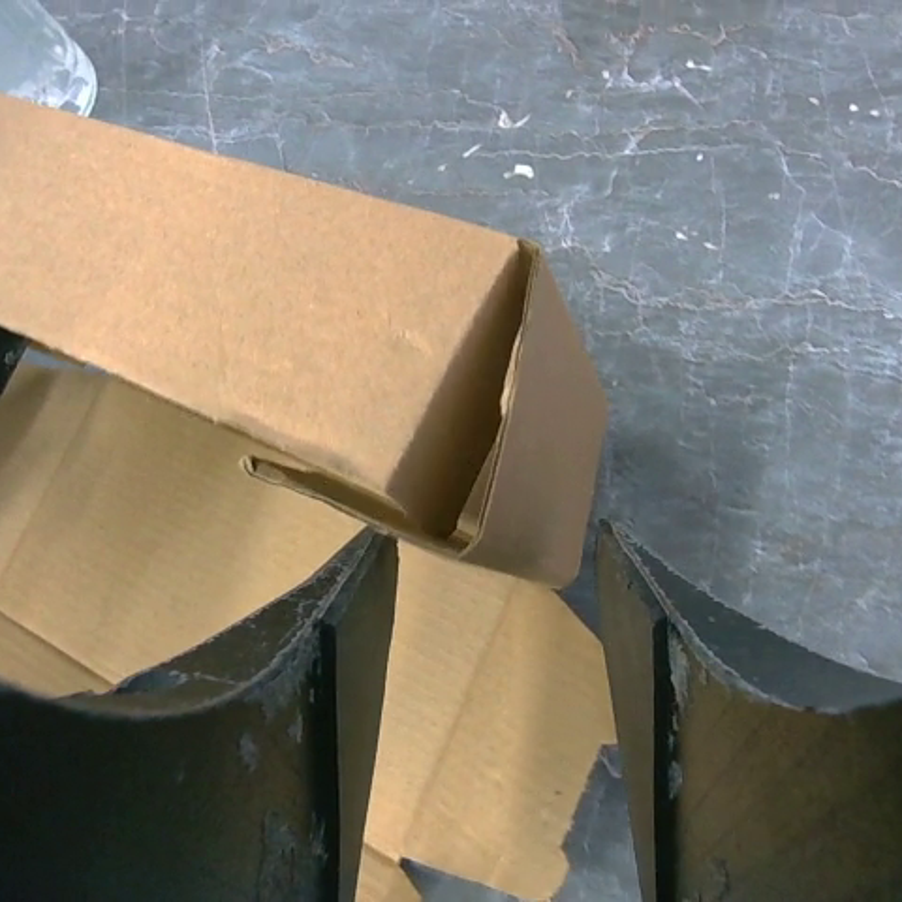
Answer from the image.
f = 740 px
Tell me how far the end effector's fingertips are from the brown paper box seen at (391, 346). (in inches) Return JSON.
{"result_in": 1.9}
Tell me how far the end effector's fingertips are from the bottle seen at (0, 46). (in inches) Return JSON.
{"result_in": 11.3}
